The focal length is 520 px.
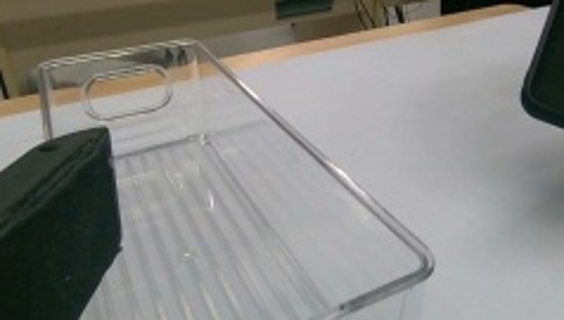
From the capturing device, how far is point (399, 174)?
0.33 metres

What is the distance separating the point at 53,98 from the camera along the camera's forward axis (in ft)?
1.05

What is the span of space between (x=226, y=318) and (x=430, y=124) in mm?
225

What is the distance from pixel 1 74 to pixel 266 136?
4.402 ft

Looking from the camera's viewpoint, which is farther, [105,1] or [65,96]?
[105,1]

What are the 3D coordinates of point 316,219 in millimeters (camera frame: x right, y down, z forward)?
(15, 25, 223)

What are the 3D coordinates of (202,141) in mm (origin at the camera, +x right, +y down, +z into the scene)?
(-56, -14, 372)

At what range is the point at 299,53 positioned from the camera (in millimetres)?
600

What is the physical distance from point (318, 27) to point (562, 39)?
1.74 m

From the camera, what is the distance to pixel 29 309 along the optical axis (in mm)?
70

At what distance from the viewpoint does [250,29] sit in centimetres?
163.1

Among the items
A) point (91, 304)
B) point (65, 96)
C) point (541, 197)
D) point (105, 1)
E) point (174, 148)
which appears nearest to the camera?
point (91, 304)

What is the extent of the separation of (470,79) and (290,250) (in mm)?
280

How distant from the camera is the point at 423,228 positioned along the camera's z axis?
28.0 centimetres

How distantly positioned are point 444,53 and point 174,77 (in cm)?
30.0

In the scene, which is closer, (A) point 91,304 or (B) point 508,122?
(A) point 91,304

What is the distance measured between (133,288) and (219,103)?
11.8 centimetres

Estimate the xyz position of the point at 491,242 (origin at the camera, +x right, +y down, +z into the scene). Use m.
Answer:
(0.110, 0.043, 0.267)

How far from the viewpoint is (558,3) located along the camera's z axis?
0.944 feet

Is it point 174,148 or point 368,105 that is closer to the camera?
point 174,148

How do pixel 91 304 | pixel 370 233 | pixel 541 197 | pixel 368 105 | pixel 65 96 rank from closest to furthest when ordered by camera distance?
1. pixel 370 233
2. pixel 91 304
3. pixel 541 197
4. pixel 65 96
5. pixel 368 105

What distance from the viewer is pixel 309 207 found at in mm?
227

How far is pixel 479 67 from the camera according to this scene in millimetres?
481
